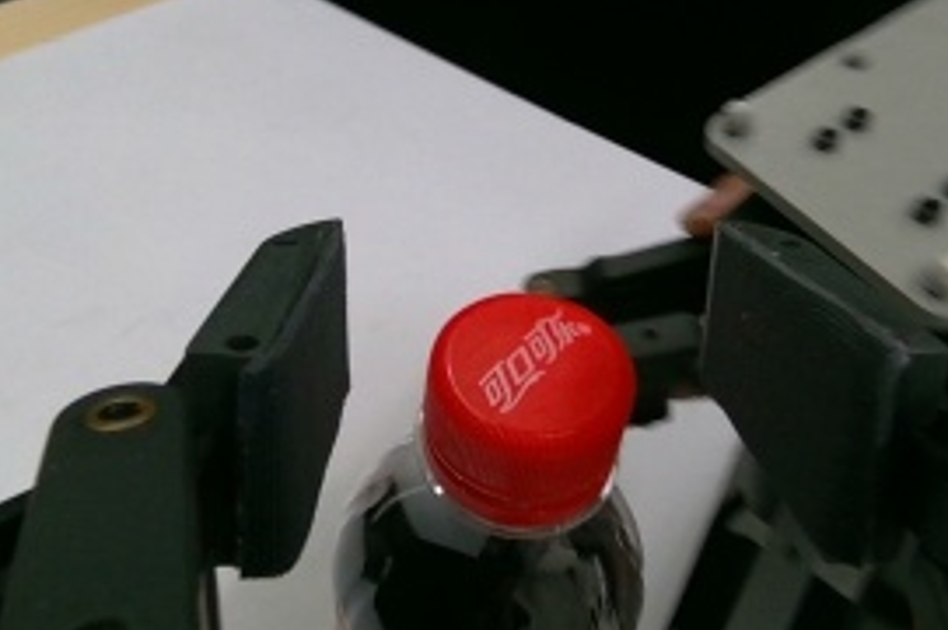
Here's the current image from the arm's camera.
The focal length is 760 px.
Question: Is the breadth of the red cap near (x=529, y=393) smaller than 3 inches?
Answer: Yes

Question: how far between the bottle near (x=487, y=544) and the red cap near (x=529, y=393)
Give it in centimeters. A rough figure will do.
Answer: Approx. 3 centimeters

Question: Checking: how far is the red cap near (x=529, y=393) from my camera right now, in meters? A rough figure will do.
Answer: Approx. 0.12 meters

